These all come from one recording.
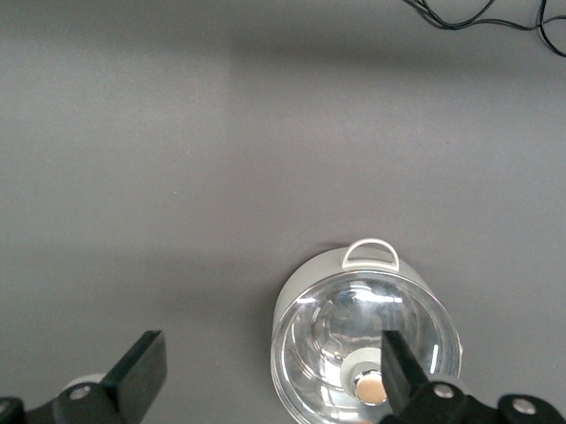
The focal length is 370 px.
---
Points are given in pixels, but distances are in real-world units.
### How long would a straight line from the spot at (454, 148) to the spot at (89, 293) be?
around 62.7 centimetres

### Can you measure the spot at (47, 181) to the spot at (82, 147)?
around 8.0 centimetres

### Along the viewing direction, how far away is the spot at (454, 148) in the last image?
around 55.2 centimetres

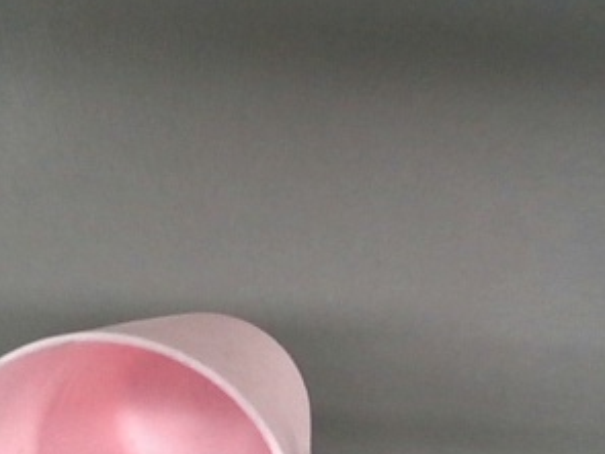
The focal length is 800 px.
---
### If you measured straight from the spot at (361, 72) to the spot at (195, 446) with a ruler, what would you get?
around 17.3 centimetres

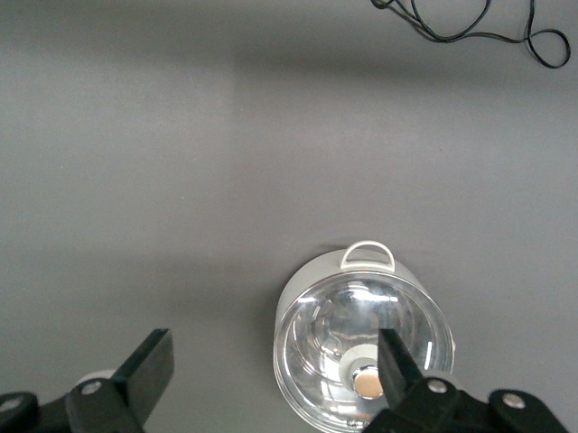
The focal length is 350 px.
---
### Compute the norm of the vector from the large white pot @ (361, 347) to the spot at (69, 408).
around 38.1 centimetres

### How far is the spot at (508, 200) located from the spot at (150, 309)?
around 62.8 centimetres

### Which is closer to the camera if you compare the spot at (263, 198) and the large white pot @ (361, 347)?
the large white pot @ (361, 347)

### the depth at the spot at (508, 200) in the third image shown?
around 56.5 centimetres

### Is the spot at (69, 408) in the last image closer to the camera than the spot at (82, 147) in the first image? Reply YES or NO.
YES

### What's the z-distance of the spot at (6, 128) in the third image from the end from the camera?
around 57.9 centimetres

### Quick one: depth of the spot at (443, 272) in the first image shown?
around 57.7 centimetres

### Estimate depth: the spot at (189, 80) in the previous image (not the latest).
around 33.8 centimetres

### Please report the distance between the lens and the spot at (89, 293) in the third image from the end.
around 60.8 centimetres

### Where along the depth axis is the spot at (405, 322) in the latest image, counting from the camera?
around 53.0 centimetres

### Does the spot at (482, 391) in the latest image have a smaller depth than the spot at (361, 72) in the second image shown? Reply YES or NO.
NO

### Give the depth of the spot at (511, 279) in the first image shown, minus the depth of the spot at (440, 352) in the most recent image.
8.5 centimetres

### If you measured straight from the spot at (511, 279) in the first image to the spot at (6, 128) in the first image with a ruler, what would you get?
around 83.2 centimetres

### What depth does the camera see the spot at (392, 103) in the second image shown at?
around 32.9 centimetres

